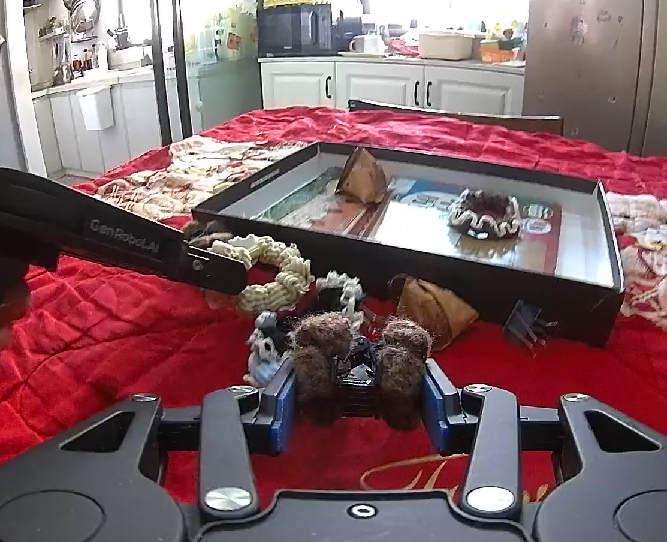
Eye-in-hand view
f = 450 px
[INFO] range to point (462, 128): 65.9 cm
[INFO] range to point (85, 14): 297.6 cm
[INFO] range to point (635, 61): 106.7 cm
